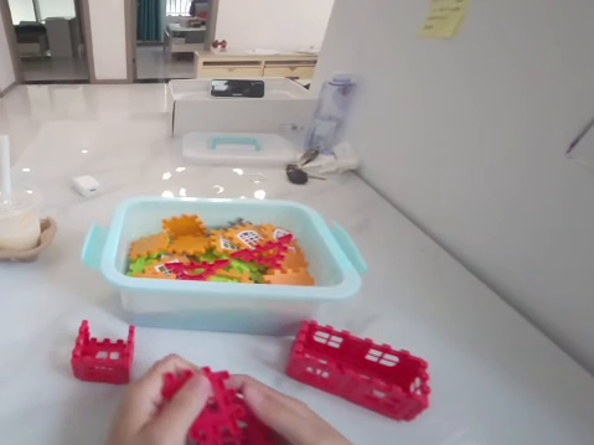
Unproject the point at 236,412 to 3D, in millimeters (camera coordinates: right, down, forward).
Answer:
(-45, 178, 310)

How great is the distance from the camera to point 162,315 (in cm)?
41.8

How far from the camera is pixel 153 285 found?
1.180 feet

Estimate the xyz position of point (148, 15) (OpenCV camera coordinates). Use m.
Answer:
(-2.137, -4.446, 5.438)

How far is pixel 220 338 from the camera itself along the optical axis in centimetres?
44.3

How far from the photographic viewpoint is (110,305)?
1.456 ft

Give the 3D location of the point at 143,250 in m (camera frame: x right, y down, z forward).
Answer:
(-0.178, 0.051, 0.462)

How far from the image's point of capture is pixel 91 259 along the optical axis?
1.215 ft

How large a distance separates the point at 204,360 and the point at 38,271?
0.25 m

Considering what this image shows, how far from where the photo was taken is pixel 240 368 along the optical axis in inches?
16.59

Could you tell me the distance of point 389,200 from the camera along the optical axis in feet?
2.59

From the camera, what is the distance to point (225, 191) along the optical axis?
3.93m

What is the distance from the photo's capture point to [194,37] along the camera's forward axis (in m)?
4.41

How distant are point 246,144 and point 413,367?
650 mm

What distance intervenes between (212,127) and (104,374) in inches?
30.86
